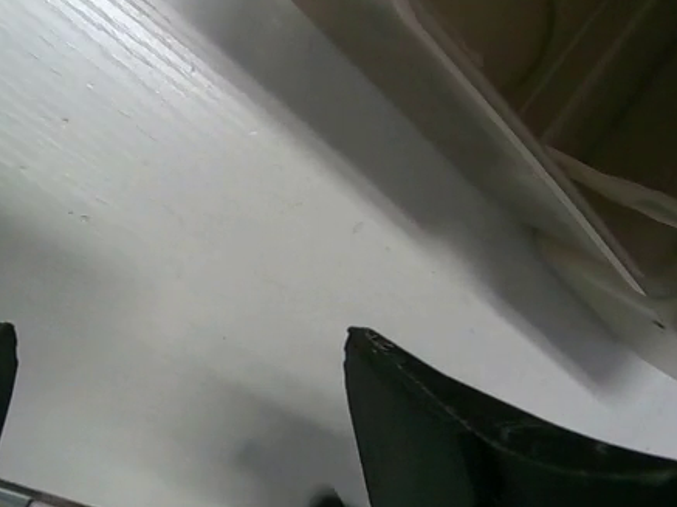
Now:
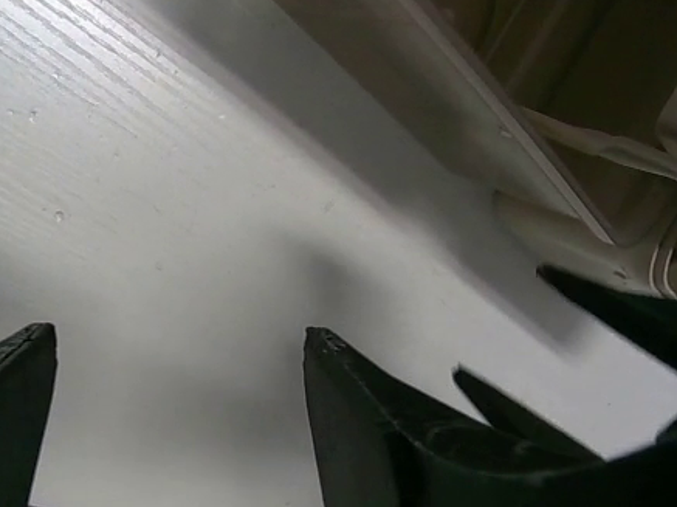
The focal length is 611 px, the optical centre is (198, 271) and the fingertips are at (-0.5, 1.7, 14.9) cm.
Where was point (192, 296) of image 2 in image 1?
[211, 304]
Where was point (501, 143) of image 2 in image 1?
[532, 182]
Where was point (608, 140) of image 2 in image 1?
[642, 193]
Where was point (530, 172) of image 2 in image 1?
[561, 214]
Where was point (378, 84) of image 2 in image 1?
[416, 111]
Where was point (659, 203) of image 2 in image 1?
out of view
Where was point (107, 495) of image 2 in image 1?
[115, 487]
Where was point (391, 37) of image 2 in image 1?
[421, 72]
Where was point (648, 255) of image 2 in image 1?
out of view
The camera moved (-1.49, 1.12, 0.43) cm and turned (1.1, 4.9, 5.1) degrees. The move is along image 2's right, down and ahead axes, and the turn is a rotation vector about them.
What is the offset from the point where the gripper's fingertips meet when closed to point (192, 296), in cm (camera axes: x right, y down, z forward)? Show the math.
Match in image 1: (211, 304)
Lens distortion: small
Without the rotation = (211, 304) rotated by (-1.1, -4.9, -5.1) degrees = (162, 317)
Disparity in x = 162 - 192 = -30 px
Pixels from centre = 162 - 198 = -36 px
Depth = (focal length * move right - pixels from centre * move ahead) / disparity = (611 * (-1.49) - (-36) * 0.43) / (-30) = (-910.39 - (-15.48)) / (-30) = -894.91 / (-30) = 29.8 cm
Right of the camera = (x - centre x) * depth / focal length = (192 - 198) * 29.8 / 611 = -0.3 cm
Down from the camera = (y - centre y) * depth / focal length = (296 - 271) * 29.8 / 611 = 1.2 cm
Offset = (right, down, depth) - fingertips = (-0.3, 1.2, 29.8) - (-0.5, 1.7, 14.9) = (0.2, -0.5, 14.9) cm
Between the fingers? no
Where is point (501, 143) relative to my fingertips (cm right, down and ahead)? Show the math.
Match in image 1: (532, 182)
Lens distortion: small
Without the rotation = (532, 182) rotated by (-1.1, -4.9, -5.1) degrees = (458, 172)
Disparity in x = 458 - 501 = -43 px
Pixels from centre = 458 - 198 = 260 px
Depth = (focal length * move right - pixels from centre * move ahead) / disparity = (611 * (-1.49) - 260 * 0.43) / (-43) = (-910.39 - 111.8) / (-43) = -1022.19 / (-43) = 23.8 cm
Right of the camera ≈ 12.0 cm
Down from the camera ≈ -5.0 cm
Offset = (right, down, depth) - fingertips = (12.0, -5.0, 23.8) - (-0.5, 1.7, 14.9) = (12.5, -6.7, 8.9) cm
Between the fingers? no
